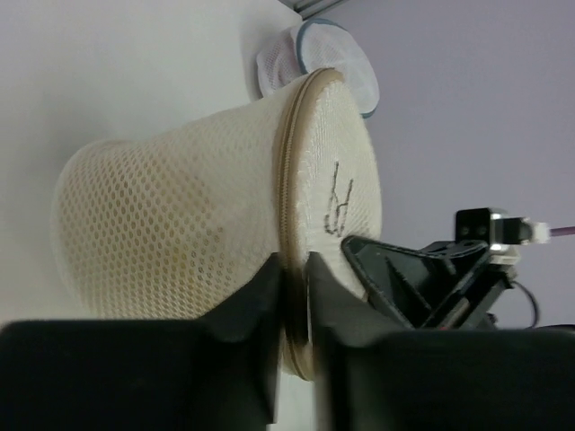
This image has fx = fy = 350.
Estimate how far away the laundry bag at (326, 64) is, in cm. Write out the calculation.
Physical size: about 17.8 cm
Endpoints: (262, 50), (375, 75)
Apparent size = sqrt((375 - 262)^2 + (75 - 50)^2) = 116 px
Depth = focal length * physical size / apparent size = 350 * 17.8 / 116 = 53.7 cm
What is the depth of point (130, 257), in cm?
16.9
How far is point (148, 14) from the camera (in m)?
0.375
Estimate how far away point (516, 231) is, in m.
0.303
